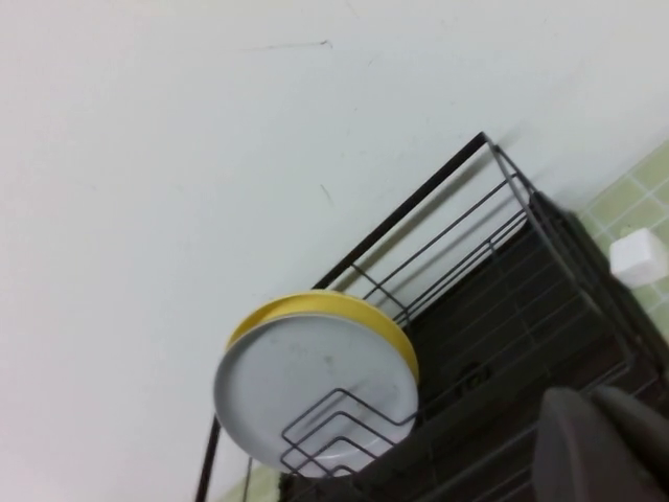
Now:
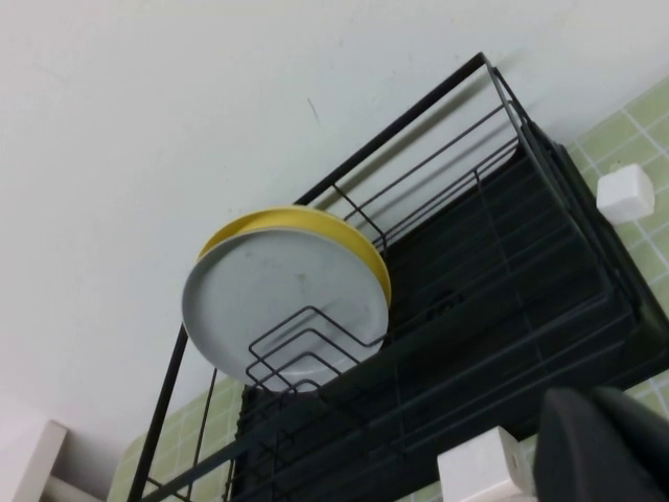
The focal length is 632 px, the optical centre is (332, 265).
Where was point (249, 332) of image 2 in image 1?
[281, 417]
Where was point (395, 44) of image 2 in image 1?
[400, 130]
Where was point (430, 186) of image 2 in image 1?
[446, 259]
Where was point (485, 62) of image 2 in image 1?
[487, 140]
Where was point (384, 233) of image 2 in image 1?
[406, 308]
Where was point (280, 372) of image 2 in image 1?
[315, 458]
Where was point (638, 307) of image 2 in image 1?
[662, 373]
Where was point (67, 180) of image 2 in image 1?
[98, 281]
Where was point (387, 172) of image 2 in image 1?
[403, 248]
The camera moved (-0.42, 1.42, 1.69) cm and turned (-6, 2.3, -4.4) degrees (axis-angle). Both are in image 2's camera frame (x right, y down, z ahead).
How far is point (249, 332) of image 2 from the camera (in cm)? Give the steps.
In image 1: (281, 417)
Lens distortion: small
Without the rotation = (281, 417) rotated by (6, -2.3, 4.4) degrees = (248, 344)
Shift in y = 344 − 332 = 12 px
Pixels from centre = 344 − 265 = 79 px
Depth = (focal length × move down − pixels from centre × move ahead) ÷ shift = (632 × 1.42 − 79 × 1.69) ÷ 12 = (897.44 − 133.51) ÷ 12 = 763.93 ÷ 12 = 63.7 cm
